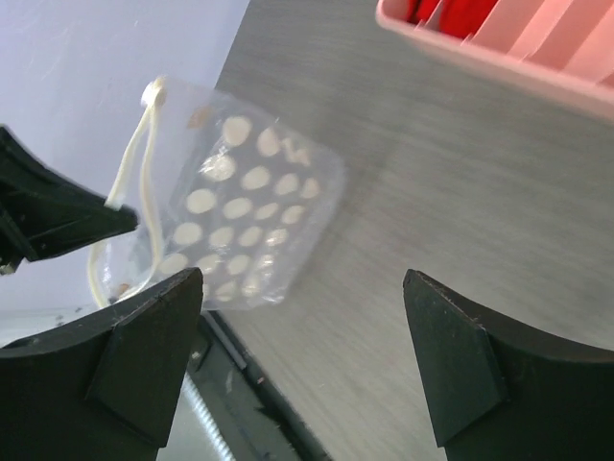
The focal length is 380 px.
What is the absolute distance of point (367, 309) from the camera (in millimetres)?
450

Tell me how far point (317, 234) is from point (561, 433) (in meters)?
0.46

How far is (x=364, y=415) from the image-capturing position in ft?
1.42

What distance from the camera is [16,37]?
615 millimetres

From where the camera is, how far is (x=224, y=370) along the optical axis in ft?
2.01

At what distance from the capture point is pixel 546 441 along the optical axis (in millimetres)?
64

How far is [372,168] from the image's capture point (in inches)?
18.84

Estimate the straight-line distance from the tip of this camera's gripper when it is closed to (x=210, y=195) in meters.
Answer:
0.24

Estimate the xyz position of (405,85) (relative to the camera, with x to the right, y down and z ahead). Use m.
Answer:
(0.120, -0.179, 0.464)

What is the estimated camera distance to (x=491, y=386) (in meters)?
0.08

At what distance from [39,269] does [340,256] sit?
0.70 meters

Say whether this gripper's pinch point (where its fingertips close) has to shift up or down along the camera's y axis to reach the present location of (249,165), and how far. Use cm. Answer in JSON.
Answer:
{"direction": "up", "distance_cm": 8.2}

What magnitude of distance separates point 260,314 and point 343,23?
1.490 feet

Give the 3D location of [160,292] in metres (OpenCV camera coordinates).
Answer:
(-0.044, 0.018, 0.110)

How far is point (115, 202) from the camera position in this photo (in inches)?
12.56

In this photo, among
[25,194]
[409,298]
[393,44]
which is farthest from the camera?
[393,44]

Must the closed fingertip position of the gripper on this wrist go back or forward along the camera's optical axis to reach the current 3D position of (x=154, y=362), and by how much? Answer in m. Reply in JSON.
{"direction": "back", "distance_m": 0.046}

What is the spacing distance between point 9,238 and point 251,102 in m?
0.48

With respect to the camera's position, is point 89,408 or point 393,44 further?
point 393,44

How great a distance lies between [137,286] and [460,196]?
0.34m

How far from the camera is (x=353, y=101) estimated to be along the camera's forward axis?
0.52m

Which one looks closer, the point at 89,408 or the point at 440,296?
the point at 89,408

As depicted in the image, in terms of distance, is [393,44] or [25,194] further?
[393,44]

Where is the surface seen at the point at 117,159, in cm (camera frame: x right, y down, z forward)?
(-40.8, -15.0, 79.7)

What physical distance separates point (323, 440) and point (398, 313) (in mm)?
191

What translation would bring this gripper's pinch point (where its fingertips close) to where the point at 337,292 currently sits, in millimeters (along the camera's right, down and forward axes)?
(40, 62, 336)

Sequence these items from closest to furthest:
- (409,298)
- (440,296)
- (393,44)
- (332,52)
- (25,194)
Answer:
(440,296), (409,298), (25,194), (393,44), (332,52)
